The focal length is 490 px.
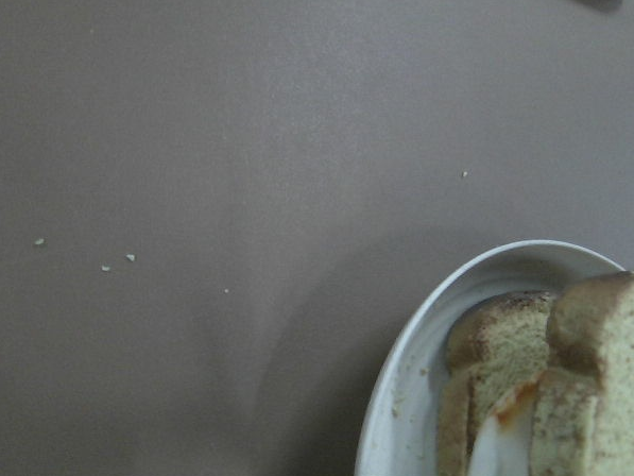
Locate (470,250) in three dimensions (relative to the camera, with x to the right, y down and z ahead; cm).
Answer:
(7.4, 0.6, 23.7)

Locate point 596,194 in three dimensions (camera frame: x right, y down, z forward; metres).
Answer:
(0.162, -0.025, 0.286)

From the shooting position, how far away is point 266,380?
0.182 m

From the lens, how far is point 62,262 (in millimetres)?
166

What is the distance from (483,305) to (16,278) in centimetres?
16.5

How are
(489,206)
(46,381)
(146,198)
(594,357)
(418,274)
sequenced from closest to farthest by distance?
(594,357) → (46,381) → (146,198) → (418,274) → (489,206)

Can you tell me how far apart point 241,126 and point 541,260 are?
0.140 m

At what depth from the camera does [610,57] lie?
13.03 inches

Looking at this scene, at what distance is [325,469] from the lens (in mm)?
181

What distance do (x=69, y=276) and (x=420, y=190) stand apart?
153 mm

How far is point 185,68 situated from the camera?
0.670 ft

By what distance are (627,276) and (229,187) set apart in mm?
139

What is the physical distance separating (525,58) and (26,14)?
257 millimetres

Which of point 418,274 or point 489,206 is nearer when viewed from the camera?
point 418,274

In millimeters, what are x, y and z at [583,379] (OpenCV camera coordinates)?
(71, 38, 130)

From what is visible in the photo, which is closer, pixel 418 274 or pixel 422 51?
pixel 418 274

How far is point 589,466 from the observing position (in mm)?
121

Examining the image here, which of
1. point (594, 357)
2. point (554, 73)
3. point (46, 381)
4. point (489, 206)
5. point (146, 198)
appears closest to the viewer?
point (594, 357)

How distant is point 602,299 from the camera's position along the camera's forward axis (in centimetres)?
13.6

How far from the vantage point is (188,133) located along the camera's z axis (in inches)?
7.74

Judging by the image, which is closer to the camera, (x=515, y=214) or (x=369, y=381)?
(x=369, y=381)

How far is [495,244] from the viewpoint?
245 mm

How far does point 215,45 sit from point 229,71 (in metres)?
0.013
